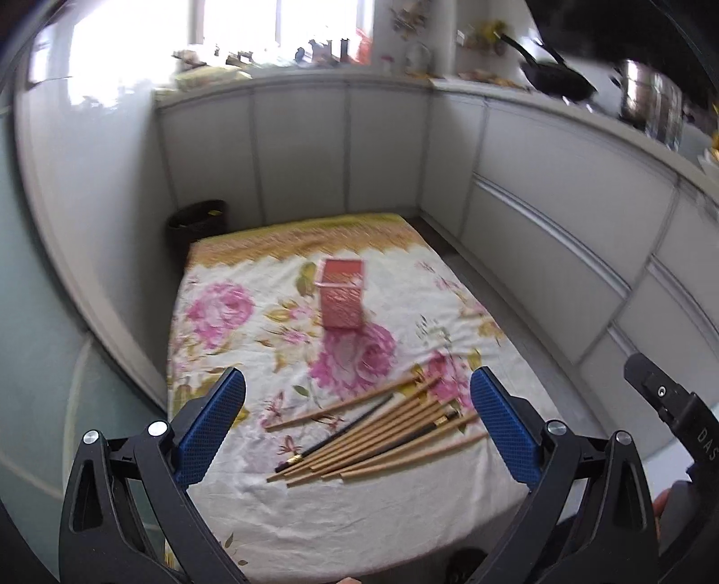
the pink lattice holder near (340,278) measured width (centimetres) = 6.8
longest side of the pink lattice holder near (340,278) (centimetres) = 12.0
